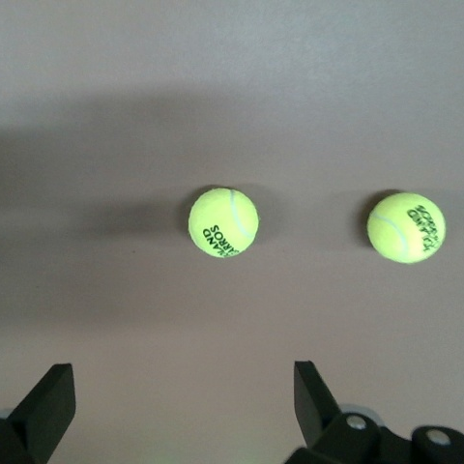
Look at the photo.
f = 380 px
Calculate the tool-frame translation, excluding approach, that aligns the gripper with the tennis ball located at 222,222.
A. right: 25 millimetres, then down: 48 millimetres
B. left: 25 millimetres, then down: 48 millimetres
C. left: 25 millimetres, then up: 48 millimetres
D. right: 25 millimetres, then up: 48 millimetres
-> D
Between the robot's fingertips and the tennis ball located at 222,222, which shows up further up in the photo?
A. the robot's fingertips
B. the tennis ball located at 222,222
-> B
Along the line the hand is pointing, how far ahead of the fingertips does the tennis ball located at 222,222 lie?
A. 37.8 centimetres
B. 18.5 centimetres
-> B
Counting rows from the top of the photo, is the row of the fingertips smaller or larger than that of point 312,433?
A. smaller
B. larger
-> A
